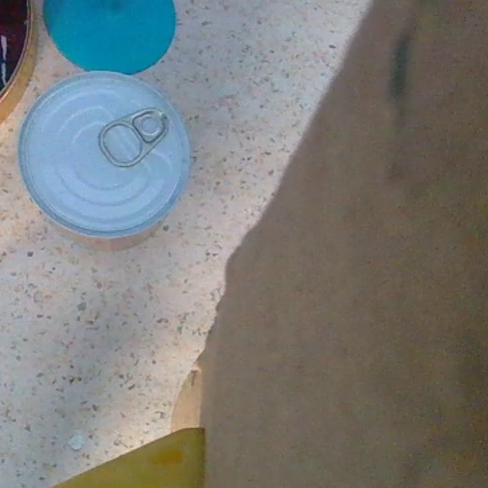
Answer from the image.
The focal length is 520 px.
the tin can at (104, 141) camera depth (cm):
23.1
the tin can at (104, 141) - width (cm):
7.5
